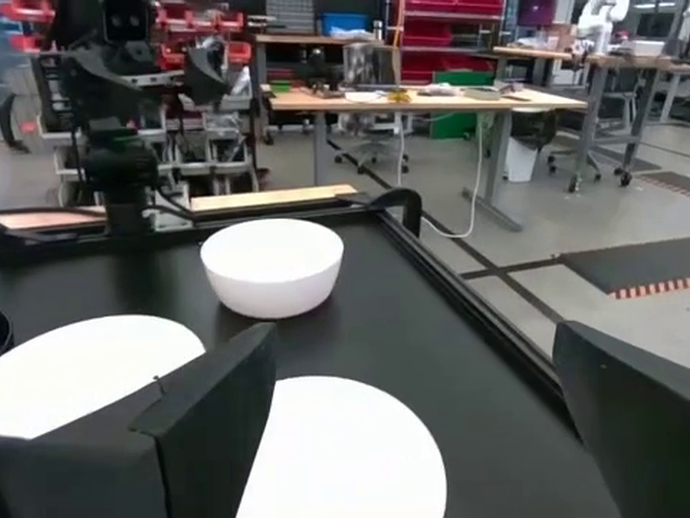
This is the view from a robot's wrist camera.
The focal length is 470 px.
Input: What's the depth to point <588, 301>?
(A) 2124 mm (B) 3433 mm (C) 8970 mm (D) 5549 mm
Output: (A) 2124 mm
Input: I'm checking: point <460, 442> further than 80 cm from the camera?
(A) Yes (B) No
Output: (B) No
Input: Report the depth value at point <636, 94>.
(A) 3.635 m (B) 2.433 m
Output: (A) 3.635 m
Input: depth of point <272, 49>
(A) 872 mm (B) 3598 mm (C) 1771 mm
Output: (B) 3598 mm
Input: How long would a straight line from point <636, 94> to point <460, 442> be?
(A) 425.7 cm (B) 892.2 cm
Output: (A) 425.7 cm
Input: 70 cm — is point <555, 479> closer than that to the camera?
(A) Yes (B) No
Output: (A) Yes
